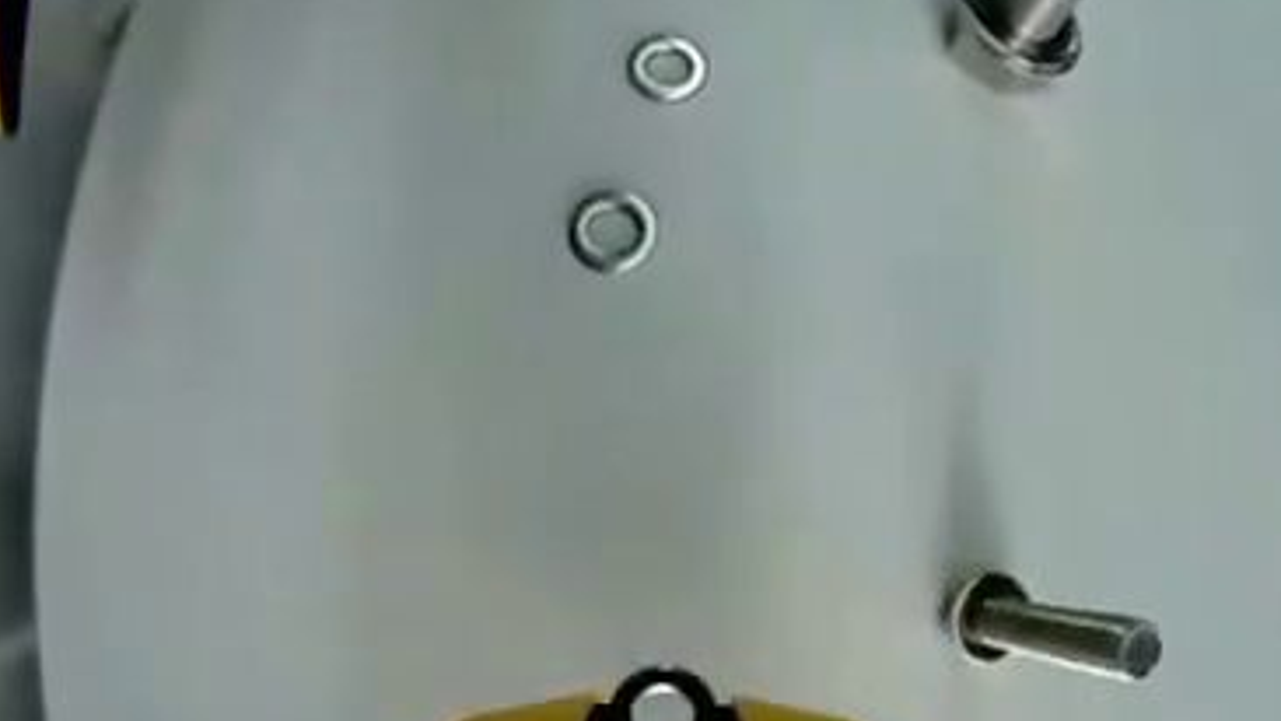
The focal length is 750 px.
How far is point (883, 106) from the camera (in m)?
0.165
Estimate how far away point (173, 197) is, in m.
0.166
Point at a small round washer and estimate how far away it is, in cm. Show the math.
Location: (614, 225)
Endpoints: (568, 232), (656, 232)
Apparent size = 656 - 568 = 88 px
Actual size ≈ 1.9 cm
Distance from the camera = focal length · actual size / apparent size = 750 · 1.9 / 88 = 16.2 cm
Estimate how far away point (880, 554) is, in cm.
14.4
